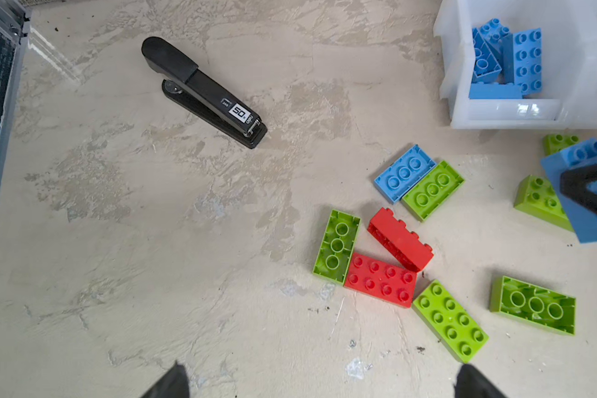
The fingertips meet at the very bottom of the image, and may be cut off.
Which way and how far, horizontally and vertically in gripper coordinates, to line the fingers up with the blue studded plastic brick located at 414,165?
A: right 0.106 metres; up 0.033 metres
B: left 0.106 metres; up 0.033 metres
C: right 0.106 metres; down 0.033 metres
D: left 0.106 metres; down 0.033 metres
C

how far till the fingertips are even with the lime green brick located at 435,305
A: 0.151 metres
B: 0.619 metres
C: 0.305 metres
A

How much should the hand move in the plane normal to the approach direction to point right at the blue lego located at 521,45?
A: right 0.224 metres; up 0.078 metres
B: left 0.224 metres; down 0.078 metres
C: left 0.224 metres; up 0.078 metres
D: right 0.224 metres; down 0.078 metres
A

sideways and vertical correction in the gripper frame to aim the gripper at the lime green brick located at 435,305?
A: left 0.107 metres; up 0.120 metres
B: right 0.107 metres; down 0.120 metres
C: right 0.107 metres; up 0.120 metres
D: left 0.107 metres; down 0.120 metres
B

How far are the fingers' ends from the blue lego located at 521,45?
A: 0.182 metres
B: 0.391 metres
B

